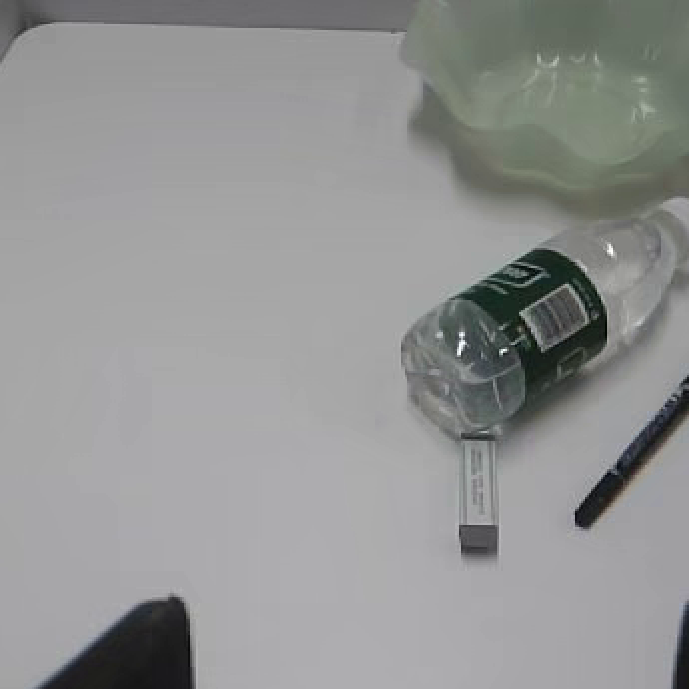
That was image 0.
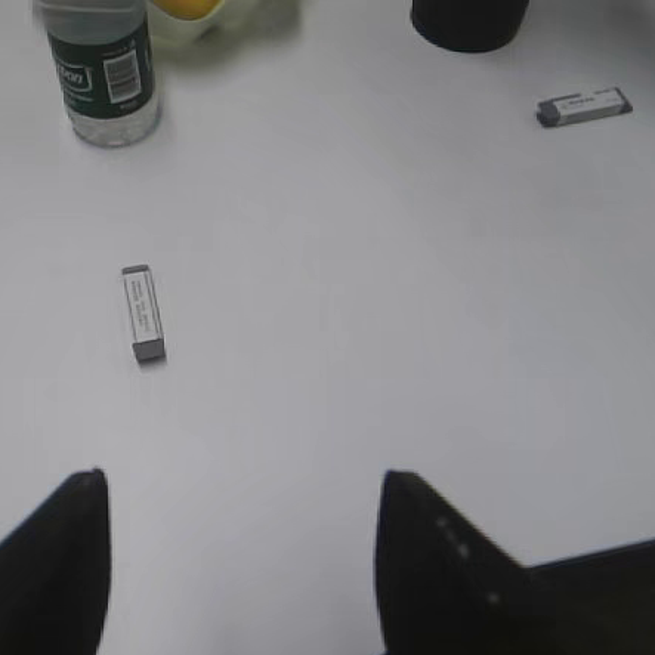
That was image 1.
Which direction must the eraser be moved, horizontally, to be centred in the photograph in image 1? Right
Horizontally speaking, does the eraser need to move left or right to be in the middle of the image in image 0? Left
